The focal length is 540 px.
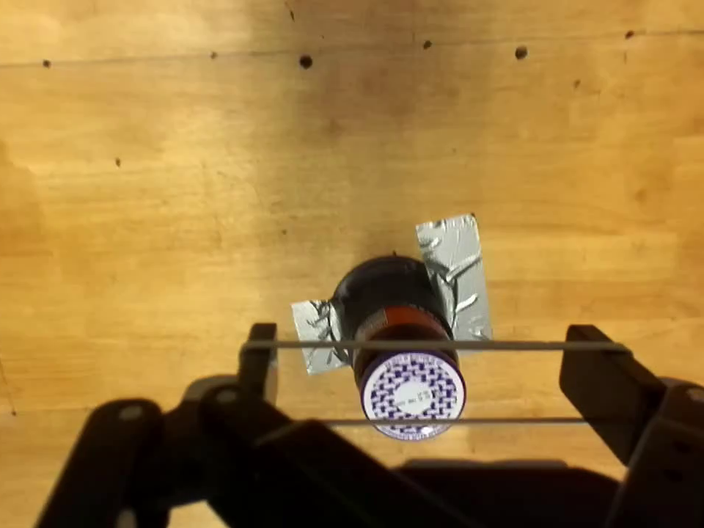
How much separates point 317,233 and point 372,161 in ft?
0.241

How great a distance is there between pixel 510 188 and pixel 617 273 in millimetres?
121

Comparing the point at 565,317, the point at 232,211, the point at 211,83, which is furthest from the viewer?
the point at 565,317

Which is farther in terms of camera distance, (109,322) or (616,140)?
(109,322)

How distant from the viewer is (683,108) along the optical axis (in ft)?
1.370

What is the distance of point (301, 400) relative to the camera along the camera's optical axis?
0.493 metres

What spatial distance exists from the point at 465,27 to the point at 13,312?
0.439m

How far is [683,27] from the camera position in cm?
39.9

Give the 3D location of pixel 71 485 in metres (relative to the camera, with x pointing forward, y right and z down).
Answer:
(0.083, -0.045, 0.036)

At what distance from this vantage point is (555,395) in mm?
498

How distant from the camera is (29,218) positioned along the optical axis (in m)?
0.430

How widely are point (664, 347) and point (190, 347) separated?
416 mm

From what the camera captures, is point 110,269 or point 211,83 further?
point 110,269

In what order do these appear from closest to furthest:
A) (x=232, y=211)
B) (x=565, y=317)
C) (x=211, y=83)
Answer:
(x=211, y=83) → (x=232, y=211) → (x=565, y=317)

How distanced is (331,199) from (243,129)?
87 mm

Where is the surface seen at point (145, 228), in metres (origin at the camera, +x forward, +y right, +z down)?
(0.436, -0.171, -0.029)

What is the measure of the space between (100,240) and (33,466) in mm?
253

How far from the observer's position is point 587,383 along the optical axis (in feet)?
0.492

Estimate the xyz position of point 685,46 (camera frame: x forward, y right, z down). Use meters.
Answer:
(0.403, 0.238, -0.156)

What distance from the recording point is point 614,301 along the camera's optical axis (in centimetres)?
46.9

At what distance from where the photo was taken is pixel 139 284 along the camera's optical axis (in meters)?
0.451

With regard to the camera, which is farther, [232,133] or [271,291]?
[271,291]

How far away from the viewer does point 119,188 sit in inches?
16.69
